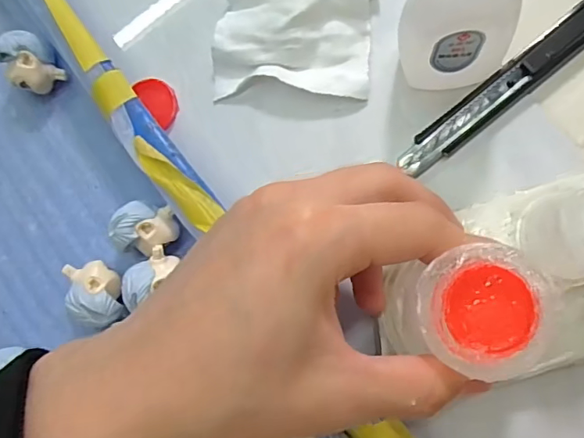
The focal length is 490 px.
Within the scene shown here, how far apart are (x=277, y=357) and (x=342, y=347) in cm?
2.0

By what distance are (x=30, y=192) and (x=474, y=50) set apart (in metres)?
0.208

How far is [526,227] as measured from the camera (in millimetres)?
194

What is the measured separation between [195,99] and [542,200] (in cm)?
16.1

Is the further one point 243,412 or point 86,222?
point 86,222

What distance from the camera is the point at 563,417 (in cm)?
19.2

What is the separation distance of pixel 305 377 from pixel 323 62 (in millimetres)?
149

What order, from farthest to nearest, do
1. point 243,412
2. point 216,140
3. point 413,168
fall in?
point 216,140 → point 413,168 → point 243,412

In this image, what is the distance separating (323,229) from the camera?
0.423 feet

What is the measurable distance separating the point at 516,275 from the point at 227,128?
14.5 centimetres

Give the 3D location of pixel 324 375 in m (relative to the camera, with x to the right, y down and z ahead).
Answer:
(0.009, 0.042, 0.131)

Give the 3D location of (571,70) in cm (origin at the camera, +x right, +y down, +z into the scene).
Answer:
(12.2, -6.5, 20.7)

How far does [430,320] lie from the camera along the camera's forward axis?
0.140 meters

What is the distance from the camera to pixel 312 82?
0.220m

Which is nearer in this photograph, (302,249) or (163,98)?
(302,249)

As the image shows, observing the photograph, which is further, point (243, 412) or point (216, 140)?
point (216, 140)

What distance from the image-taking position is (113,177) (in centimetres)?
23.6

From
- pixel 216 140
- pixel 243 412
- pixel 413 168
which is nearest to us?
pixel 243 412

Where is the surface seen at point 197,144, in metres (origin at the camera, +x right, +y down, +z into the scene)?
(-0.044, -0.035, 0.231)

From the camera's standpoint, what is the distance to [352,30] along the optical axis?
22.2 centimetres

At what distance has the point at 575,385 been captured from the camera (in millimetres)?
193

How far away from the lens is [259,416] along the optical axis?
0.126 metres

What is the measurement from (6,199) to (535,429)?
25.6 cm
